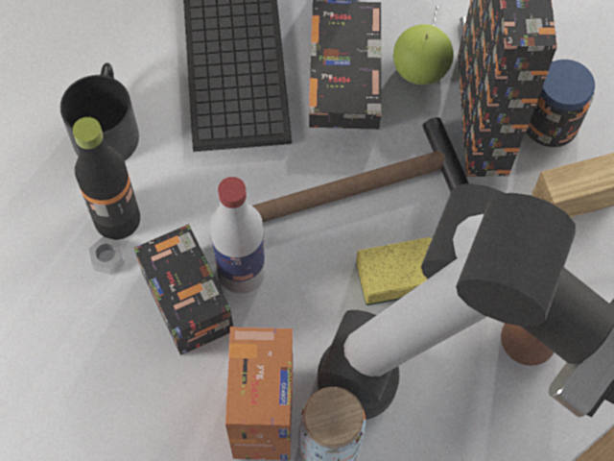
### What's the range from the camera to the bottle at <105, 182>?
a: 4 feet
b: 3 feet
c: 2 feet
a

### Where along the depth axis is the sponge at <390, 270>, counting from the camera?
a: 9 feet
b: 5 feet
b

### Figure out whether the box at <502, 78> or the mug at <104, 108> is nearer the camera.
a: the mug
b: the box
b

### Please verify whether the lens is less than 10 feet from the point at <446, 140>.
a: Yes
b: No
a

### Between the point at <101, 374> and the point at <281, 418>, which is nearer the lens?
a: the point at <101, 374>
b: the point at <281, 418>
b

